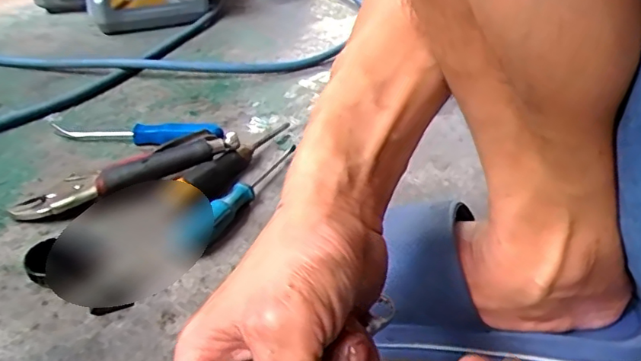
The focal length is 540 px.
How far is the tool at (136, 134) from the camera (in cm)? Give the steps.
Edges: (58, 133), (224, 133)
True size parallel to the image plane ≈ 19.0 cm
Size in the image = 224 - 58 = 166 px
Depth = focal length × true size / size in the image = 540 × 19.0 / 166 = 61.8 cm
